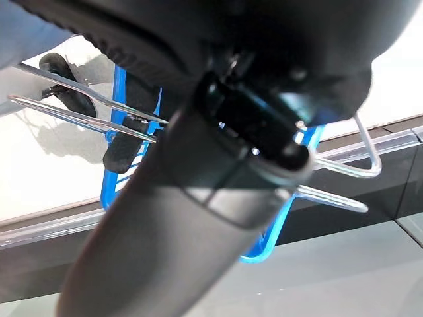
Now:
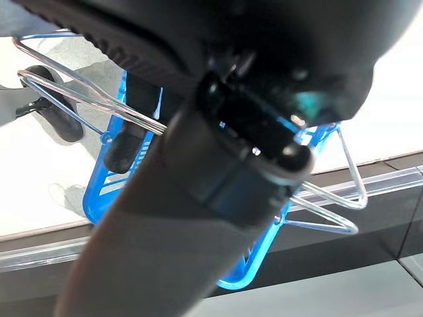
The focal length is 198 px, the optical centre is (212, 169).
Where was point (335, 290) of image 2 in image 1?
[335, 249]
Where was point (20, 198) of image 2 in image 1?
[45, 178]
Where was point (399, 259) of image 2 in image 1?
[396, 219]
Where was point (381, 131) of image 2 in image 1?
[377, 97]
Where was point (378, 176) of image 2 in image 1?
[374, 139]
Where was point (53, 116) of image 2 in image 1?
[69, 100]
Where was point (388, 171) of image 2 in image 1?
[384, 134]
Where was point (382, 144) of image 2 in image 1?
[379, 110]
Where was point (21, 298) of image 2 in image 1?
[53, 266]
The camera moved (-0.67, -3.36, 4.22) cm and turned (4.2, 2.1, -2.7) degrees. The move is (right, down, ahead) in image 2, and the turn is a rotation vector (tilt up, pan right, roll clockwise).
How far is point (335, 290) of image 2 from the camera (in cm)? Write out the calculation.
In image 1: (335, 249)
Lens distortion: small
Without the rotation = (335, 249) rotated by (-4.2, -2.1, 2.7) degrees = (325, 270)
Disparity in y = 270 - 290 = -20 px
Pixels from centre = 270 - 169 = 101 px
Depth = (focal length * move down - pixels from centre * move ahead) / disparity = (198 * (-3.36) - 101 * 4.22) / (-20) = (-665.28 - 426.22) / (-20) = -1091.5 / (-20) = 54.6 cm
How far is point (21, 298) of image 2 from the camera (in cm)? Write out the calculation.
In image 1: (53, 266)
Lens distortion: too large to triangulate
Depth: about 52.9 cm
